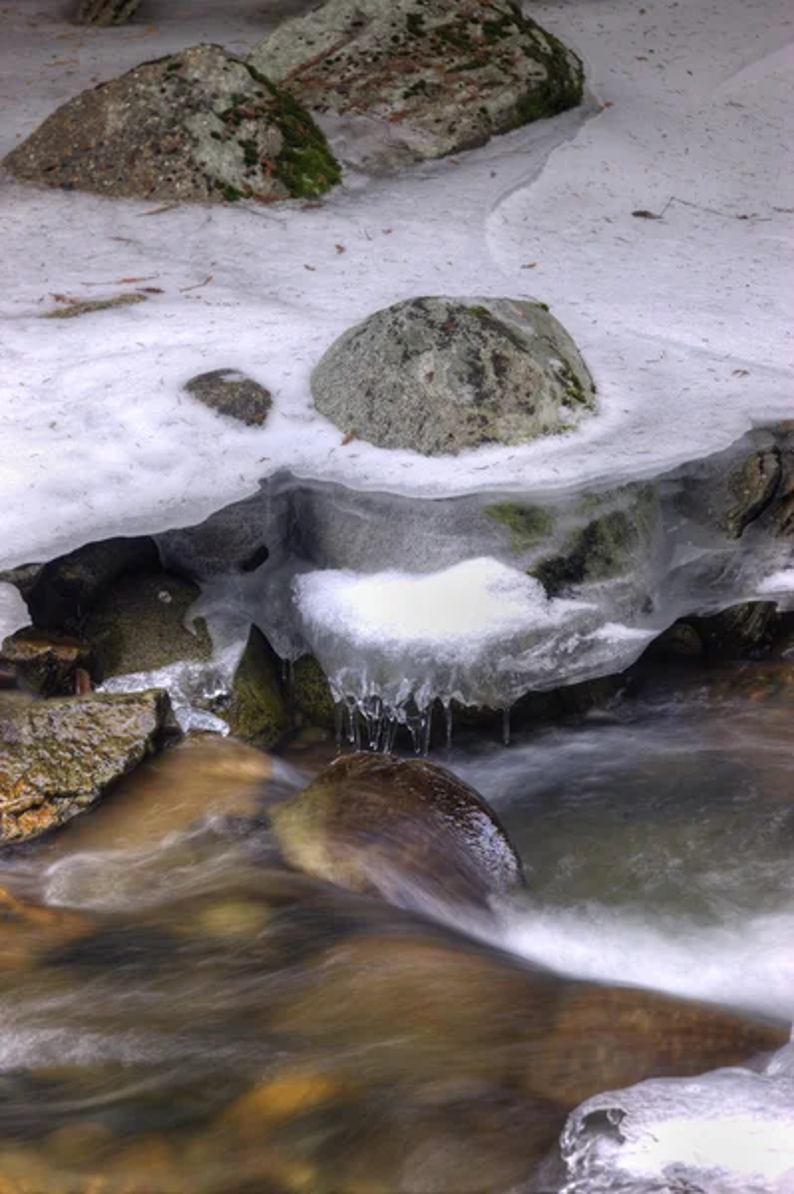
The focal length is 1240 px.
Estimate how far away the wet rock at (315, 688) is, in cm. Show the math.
Endpoints: (304, 655), (331, 731)
Real size ~ 29.5 cm
Size in pixels = sqrt((331 - 304)**2 + (731 - 655)**2) = 81 px
Depth = focal length * real size / size in pixels = 1240 * 29.5 / 81 = 451.6 cm
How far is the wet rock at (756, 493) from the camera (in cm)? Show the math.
Endpoints: (781, 454), (723, 520)
Real size ~ 34.0 cm
Size in pixels = sqrt((781 - 723)**2 + (520 - 454)**2) = 88 px
Depth = focal length * real size / size in pixels = 1240 * 34.0 / 88 = 479.1 cm
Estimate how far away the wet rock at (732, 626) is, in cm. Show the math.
Endpoints: (701, 643), (781, 618)
Real size ~ 32.4 cm
Size in pixels = sqrt((781 - 701)**2 + (643 - 618)**2) = 84 px
Depth = focal length * real size / size in pixels = 1240 * 32.4 / 84 = 478.3 cm
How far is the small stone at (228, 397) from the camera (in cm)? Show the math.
Endpoints: (189, 379), (264, 424)
Real size ~ 35.7 cm
Size in pixels = sqrt((264 - 189)**2 + (424 - 379)**2) = 87 px
Depth = focal length * real size / size in pixels = 1240 * 35.7 / 87 = 508.8 cm
